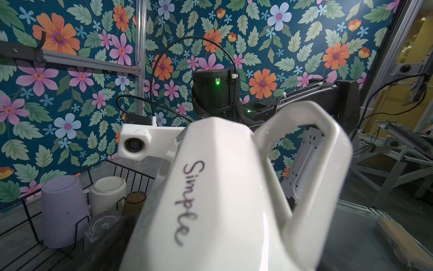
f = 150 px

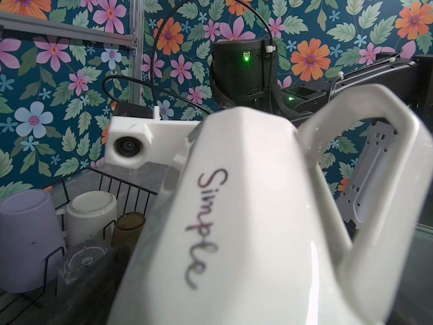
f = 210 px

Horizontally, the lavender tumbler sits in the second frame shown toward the left.
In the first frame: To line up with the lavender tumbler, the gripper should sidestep left.
